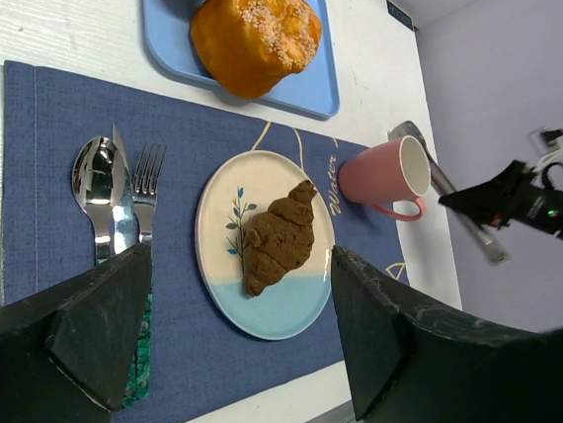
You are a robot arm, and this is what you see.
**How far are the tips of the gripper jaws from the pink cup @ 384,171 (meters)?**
The pink cup @ 384,171 sits 0.387 m from the gripper's fingertips.

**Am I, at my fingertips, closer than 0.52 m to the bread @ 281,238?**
yes

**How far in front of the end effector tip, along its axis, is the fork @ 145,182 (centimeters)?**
Along the gripper's pointing direction, the fork @ 145,182 lies ahead of the fingertips by 15.6 cm.

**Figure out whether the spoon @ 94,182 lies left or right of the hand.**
Compared with the jaws, the spoon @ 94,182 is off to the left.

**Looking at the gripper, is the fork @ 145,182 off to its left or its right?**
The lateral correction needed for the fork @ 145,182 is to the left.

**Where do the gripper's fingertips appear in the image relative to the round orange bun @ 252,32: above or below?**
In the image, the gripper's fingertips are below the round orange bun @ 252,32.

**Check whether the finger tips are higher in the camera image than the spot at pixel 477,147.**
No.

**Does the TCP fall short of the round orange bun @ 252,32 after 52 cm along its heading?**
no

